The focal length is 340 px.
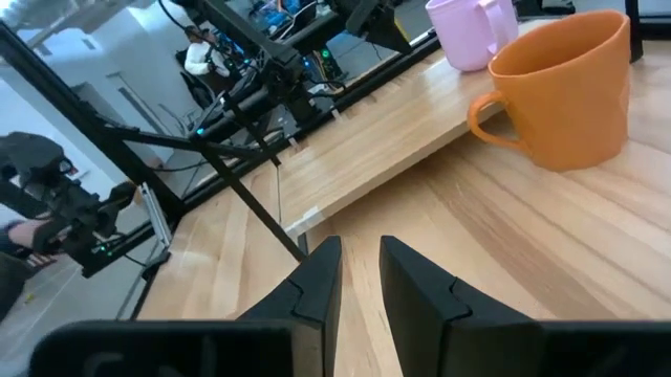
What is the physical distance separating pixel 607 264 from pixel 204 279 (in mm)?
446

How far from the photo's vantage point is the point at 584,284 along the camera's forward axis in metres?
0.200

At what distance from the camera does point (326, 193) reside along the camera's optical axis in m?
0.378

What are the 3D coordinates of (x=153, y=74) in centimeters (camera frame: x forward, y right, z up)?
(411.8, -218.8, 141.6)

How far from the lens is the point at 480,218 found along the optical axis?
28.5 cm

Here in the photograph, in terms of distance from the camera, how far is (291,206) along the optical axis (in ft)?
1.314

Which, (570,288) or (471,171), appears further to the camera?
(471,171)

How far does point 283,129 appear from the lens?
742 millimetres

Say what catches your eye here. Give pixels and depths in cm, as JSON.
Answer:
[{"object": "orange mug", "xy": [567, 89], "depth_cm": 23.2}]

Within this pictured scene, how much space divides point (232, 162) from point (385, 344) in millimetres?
634

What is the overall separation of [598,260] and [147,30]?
486.9 cm

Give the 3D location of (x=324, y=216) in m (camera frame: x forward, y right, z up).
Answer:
(0.361, -0.008, -0.027)

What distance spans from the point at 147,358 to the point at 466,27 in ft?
1.405

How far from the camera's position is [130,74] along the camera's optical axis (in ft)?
13.139

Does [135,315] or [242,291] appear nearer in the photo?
[242,291]

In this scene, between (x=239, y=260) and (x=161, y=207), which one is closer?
(x=239, y=260)

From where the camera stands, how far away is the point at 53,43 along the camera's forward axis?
3643mm

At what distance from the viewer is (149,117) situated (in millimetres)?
4129
